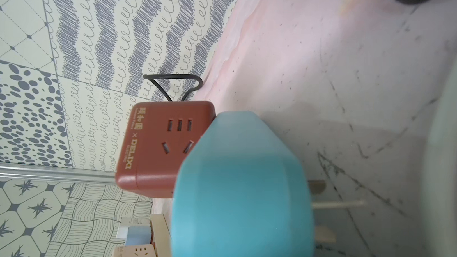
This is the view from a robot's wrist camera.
Question: In your own frame, how far and which ways do you need to move to touch the red cube socket near (155, 145)? Measure in centimeters.
Answer: left: 4.9; up: 2.6; forward: 3.3

